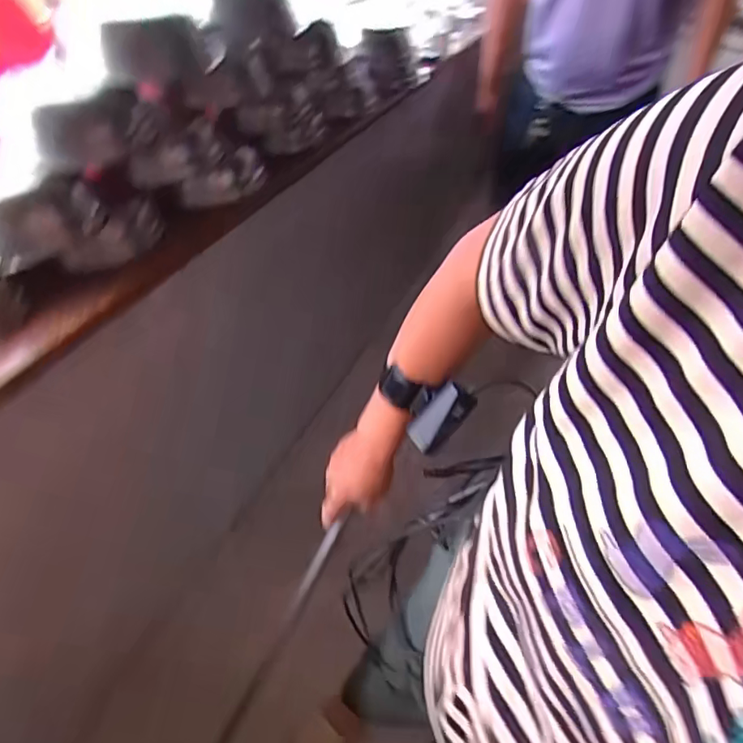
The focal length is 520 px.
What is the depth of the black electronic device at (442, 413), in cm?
48.0
